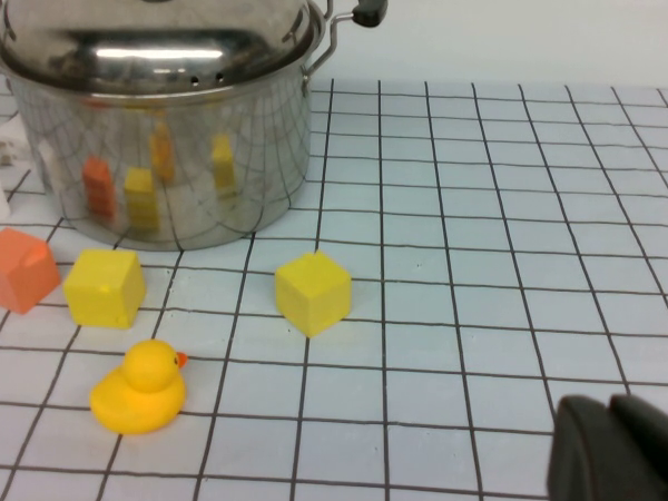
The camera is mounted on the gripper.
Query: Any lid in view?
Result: Yes.
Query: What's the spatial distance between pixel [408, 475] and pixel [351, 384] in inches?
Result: 2.7
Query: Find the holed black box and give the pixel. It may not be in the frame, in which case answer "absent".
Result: absent
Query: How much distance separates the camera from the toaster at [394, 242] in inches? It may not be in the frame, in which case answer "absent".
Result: absent
